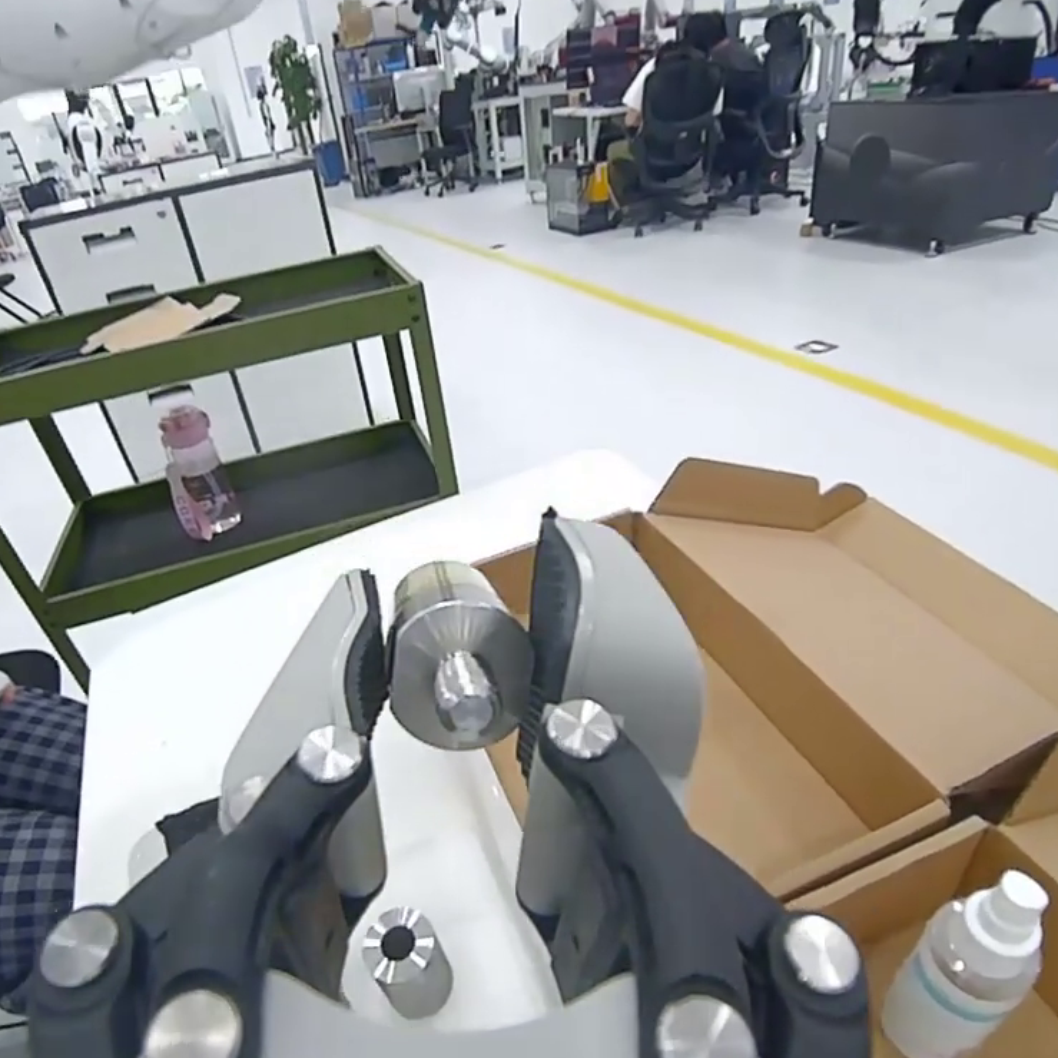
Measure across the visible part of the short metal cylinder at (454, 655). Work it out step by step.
Real span: about 2.4 cm
Edges: (391, 654), (529, 657)
Span in the image = sqrt((529 - 391)^2 + (657 - 654)^2) = 138 px
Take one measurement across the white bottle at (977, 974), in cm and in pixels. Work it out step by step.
Real span: about 4.0 cm
Edges: (926, 928), (1013, 1007)
Span in the image = sqrt((1013 - 926)^2 + (1007 - 928)^2) = 118 px
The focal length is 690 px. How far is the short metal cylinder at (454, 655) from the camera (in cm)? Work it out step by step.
Distance = focal length * real span / span in the image = 690 * 2.4 / 138 = 12.0 cm
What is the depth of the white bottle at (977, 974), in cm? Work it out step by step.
Distance = focal length * real span / span in the image = 690 * 4.0 / 118 = 23.4 cm
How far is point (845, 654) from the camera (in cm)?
42.5
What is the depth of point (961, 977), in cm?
24.5
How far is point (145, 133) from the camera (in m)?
5.137
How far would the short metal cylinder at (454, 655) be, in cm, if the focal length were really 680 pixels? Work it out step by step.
Distance = focal length * real span / span in the image = 680 * 2.4 / 138 = 11.8 cm
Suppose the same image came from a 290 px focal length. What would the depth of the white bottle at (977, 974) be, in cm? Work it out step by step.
Distance = focal length * real span / span in the image = 290 * 4.0 / 118 = 9.8 cm
